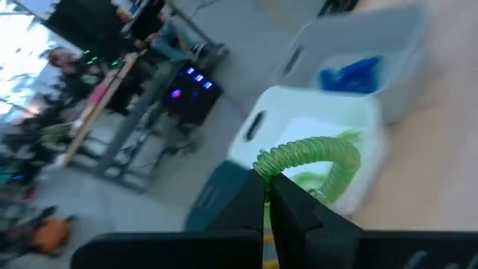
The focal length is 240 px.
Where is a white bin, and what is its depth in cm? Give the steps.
Pixel: (340, 39)
Edges: (302, 28), (426, 70)
Size in pixels = √((426 − 302)² + (70 − 28)²) = 131 px
Actual size ≈ 20.3 cm
Distance from the camera = focal length × actual size / size in pixels = 240 × 20.3 / 131 = 37.2 cm
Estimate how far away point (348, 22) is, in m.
0.364
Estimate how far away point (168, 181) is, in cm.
234.3
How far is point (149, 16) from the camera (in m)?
2.368
